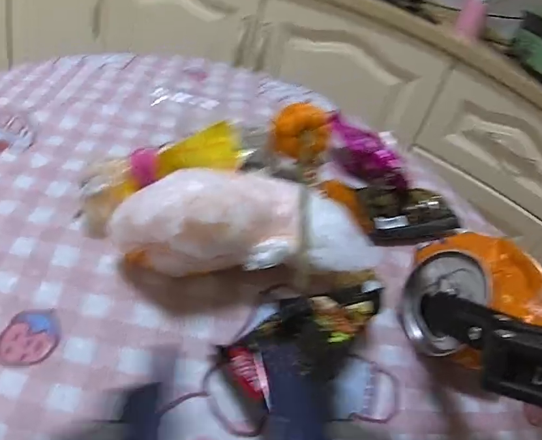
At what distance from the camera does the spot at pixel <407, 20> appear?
69.0 cm
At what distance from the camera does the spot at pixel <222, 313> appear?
18.2 cm
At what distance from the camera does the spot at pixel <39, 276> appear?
16.6 cm
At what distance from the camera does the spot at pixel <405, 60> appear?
74.3 cm
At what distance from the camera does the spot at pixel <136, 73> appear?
34.7 cm
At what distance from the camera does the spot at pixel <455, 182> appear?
85.1 cm
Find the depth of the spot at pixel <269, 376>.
12.9 cm
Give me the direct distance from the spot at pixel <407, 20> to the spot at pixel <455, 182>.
37.2 cm
